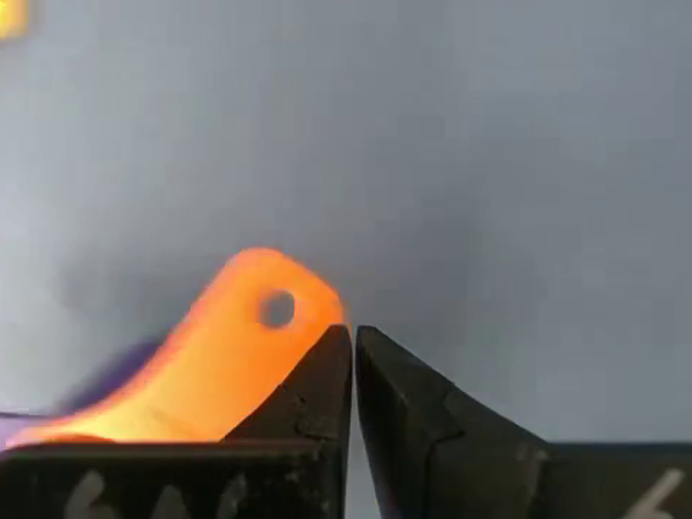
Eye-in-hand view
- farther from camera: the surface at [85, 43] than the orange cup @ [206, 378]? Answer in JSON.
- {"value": false}
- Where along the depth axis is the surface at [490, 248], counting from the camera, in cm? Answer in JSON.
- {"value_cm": 14.0}
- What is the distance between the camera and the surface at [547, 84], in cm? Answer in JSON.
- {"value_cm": 12.0}
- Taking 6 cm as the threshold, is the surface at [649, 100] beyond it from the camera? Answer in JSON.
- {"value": true}
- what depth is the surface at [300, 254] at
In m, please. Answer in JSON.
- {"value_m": 0.150}
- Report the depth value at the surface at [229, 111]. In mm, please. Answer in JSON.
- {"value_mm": 135}
